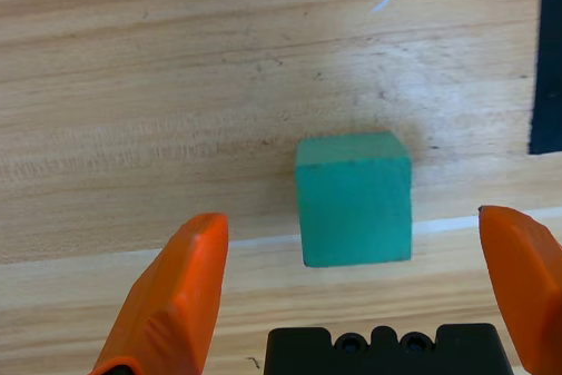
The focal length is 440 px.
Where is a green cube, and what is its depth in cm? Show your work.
Pixel: (352, 176)
Opposite edges: (298, 203), (409, 195)
Apparent size = sqrt((409 - 298)^2 + (203 - 195)^2) = 111 px
Real size: about 3.9 cm
Distance = focal length * real size / apparent size = 440 * 3.9 / 111 = 15.5 cm
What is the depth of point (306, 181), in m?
0.15
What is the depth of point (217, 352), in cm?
22.5
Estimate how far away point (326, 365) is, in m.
0.07
